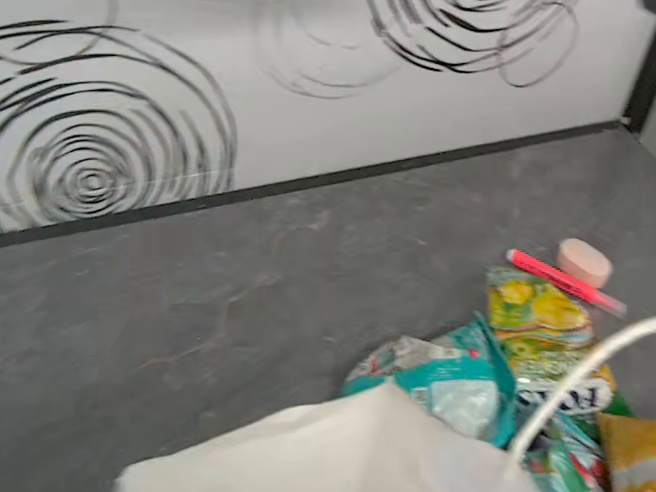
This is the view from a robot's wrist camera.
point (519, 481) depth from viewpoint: 28.0 cm
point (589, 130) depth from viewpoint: 94.4 cm
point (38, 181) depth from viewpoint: 72.3 cm
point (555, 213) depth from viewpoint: 79.1 cm
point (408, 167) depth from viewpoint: 85.0 cm
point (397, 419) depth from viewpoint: 31.0 cm
